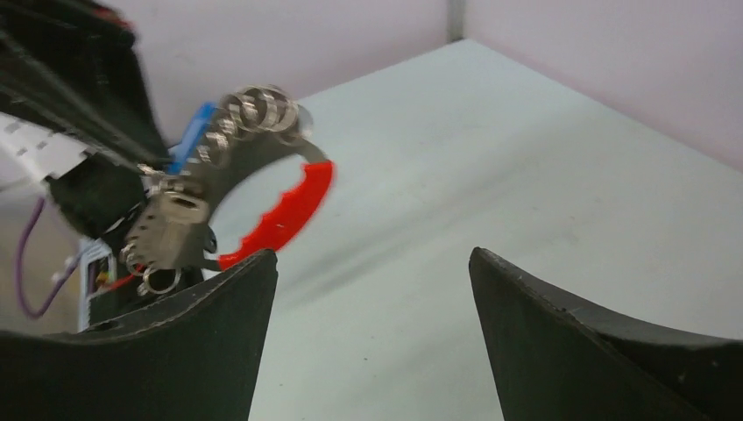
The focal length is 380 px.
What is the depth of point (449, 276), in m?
0.450
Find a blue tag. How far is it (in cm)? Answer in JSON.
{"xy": [202, 117], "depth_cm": 20.5}
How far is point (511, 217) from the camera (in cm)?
50.0
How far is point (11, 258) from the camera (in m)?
0.551
